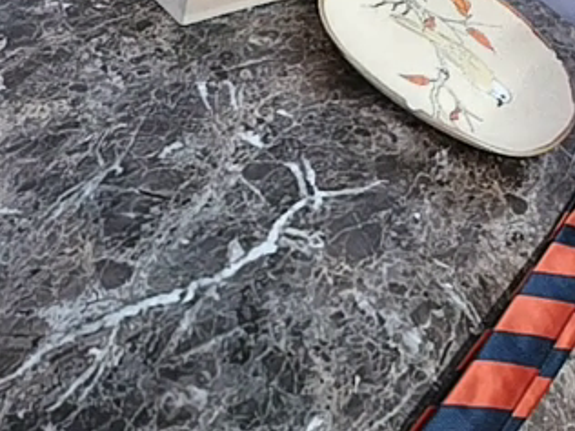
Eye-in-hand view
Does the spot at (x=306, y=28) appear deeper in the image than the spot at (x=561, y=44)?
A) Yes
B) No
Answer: B)
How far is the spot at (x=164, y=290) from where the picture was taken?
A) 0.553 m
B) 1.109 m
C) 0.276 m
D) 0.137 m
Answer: C)
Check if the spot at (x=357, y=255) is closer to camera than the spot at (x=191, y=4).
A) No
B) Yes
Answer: B)
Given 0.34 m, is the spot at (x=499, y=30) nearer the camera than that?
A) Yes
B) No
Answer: B)
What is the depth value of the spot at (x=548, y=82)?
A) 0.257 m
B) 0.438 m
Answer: B)
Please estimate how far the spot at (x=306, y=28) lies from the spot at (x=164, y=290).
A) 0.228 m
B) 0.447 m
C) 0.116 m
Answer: A)
